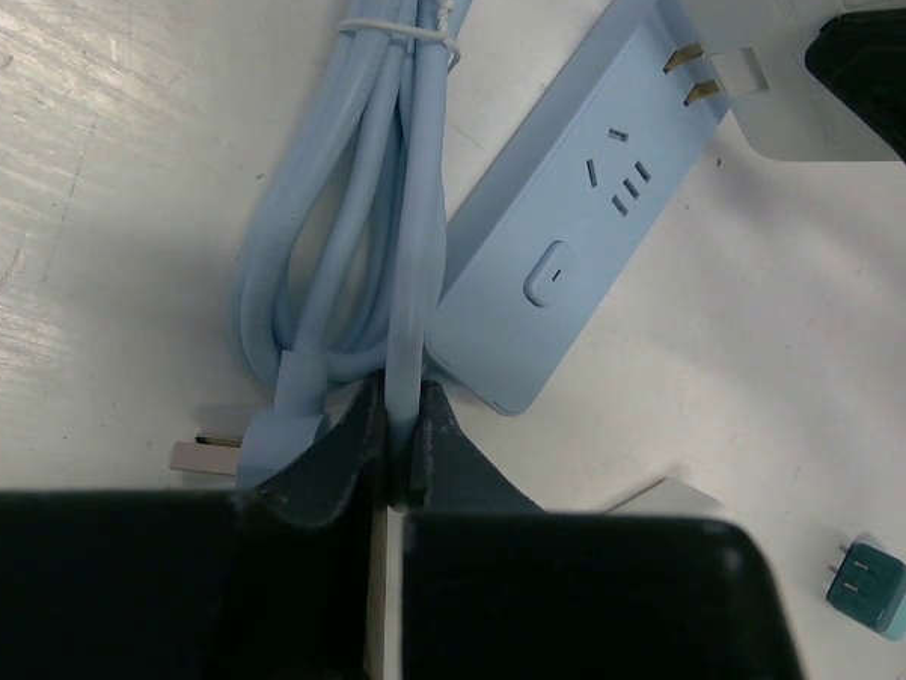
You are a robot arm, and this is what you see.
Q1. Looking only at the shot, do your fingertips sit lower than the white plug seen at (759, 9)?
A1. Yes

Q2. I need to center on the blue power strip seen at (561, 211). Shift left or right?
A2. Right

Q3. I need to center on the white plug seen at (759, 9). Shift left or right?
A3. Right

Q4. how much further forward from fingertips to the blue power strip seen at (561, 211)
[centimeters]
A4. 4.1 cm

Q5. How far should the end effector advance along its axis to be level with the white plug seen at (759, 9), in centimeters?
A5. 5.8 cm

